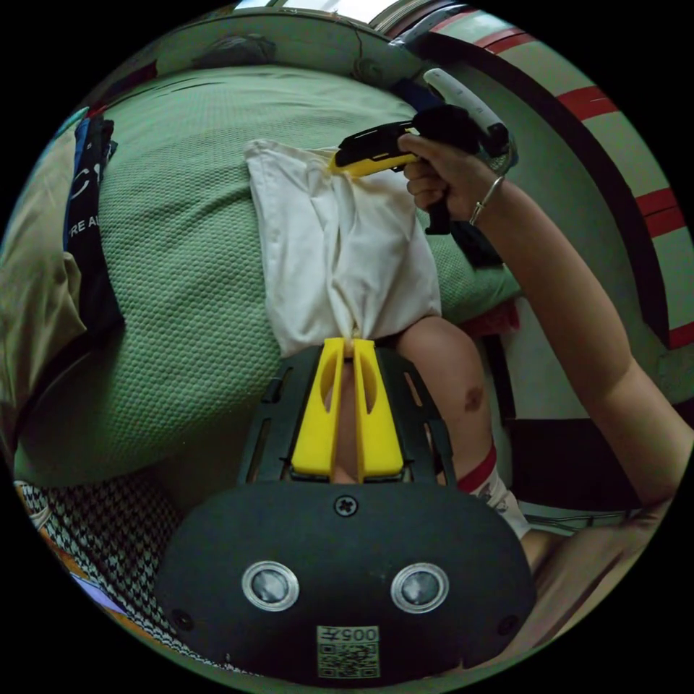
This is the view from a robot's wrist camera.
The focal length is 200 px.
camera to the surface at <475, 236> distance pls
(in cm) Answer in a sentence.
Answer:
The surface at <475, 236> appears at a camera distance of 42.3 cm.
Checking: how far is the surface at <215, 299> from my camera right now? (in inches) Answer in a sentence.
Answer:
Measured from the camera, the surface at <215, 299> is 8.0 in away.
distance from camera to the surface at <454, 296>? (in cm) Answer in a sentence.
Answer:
The distance from the camera to the surface at <454, 296> is 40.1 cm.
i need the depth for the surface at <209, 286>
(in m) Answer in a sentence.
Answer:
From where the picture was taken, the surface at <209, 286> is about 0.198 m away.
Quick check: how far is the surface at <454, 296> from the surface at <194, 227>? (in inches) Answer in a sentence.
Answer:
The estimated distance from the surface at <194, 227> to the surface at <454, 296> is 19.1 in.
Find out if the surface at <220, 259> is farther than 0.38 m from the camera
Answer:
Nope.
